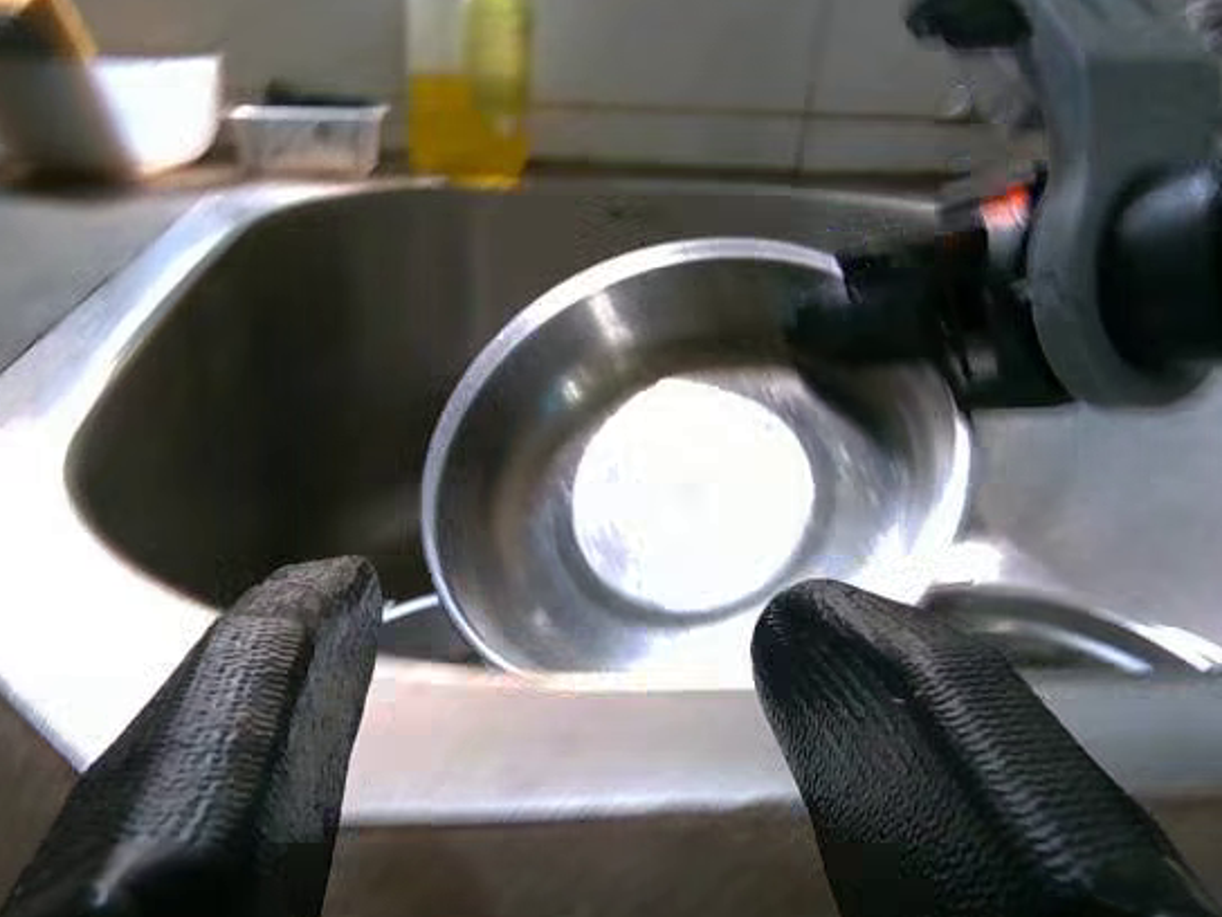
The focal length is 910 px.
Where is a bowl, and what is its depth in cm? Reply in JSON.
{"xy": [641, 473], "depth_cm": 29.5}
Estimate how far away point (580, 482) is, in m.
0.298
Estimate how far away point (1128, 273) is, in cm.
20.0
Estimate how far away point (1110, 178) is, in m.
0.200
